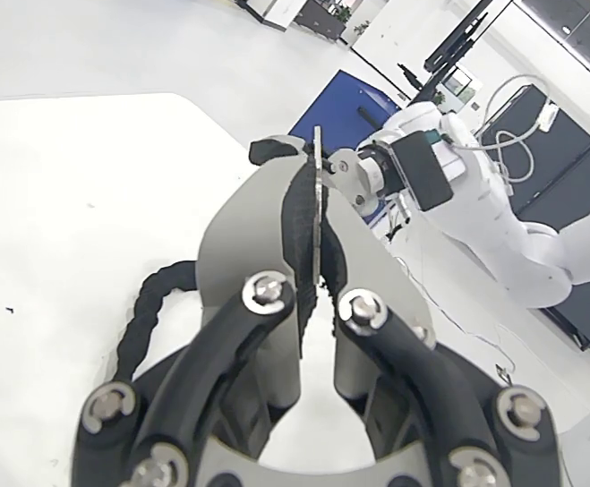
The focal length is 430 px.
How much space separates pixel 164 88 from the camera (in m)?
2.446

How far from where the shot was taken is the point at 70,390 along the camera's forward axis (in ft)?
1.120

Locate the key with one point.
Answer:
(315, 157)

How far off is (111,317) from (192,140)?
451mm

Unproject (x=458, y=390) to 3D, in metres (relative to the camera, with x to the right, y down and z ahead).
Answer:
(0.028, 0.025, 0.075)

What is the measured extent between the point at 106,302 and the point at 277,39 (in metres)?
5.746

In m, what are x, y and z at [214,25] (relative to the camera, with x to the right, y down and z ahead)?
(-0.832, -2.222, 4.185)

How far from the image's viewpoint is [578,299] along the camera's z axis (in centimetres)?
396.6

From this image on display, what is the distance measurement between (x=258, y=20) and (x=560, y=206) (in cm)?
432.3

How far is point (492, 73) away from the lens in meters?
5.872

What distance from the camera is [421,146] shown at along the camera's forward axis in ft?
1.139

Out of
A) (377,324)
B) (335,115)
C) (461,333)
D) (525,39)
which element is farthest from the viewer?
(525,39)

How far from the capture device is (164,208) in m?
0.587

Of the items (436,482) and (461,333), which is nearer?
(436,482)

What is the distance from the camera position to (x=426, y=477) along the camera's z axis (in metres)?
0.066

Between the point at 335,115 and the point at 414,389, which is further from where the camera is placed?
the point at 335,115

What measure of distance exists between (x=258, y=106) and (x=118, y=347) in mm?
3141

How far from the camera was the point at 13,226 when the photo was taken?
0.410 m
